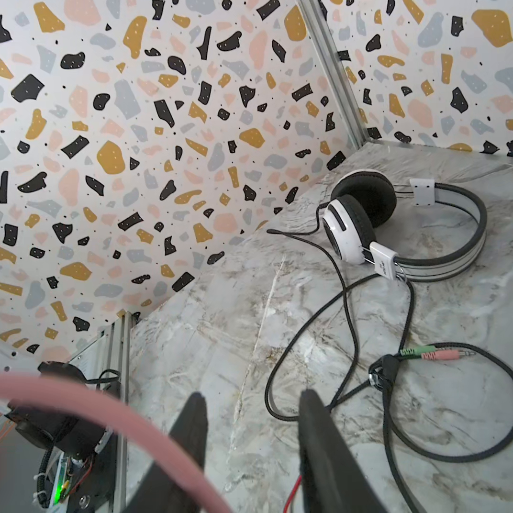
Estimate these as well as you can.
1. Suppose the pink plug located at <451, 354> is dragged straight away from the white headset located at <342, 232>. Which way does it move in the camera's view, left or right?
right
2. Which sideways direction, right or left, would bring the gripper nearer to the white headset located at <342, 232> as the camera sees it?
right
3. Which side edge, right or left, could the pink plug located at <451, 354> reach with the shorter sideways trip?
right
